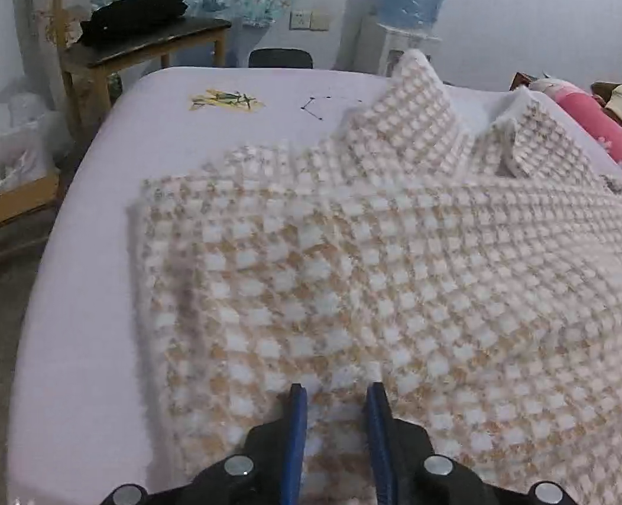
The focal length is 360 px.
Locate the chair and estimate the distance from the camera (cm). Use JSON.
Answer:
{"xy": [93, 55], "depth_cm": 65.8}

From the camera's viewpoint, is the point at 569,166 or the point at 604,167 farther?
the point at 604,167

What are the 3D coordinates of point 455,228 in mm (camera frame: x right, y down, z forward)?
(73, -14, 175)

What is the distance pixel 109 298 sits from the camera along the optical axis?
0.509 ft

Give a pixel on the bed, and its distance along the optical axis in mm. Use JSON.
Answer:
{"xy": [93, 269], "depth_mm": 166}

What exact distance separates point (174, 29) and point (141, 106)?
699 millimetres

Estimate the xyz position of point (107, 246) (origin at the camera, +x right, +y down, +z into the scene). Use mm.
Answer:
(-110, -7, 176)

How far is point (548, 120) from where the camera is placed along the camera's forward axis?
28.0 centimetres

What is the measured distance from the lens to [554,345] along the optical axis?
141 mm

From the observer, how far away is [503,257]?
17.5 cm

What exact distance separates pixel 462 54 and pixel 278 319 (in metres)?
1.70

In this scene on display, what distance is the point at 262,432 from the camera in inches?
3.56

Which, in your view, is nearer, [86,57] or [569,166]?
[569,166]

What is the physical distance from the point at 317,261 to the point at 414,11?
144.7 centimetres

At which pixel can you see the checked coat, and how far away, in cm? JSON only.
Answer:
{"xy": [447, 269], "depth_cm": 16.3}

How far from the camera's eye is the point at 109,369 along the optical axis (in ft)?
0.43

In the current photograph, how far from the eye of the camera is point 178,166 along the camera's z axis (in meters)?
0.23

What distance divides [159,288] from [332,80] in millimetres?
311

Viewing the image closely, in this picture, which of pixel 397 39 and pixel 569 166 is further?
pixel 397 39

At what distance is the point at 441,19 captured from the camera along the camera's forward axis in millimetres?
1236
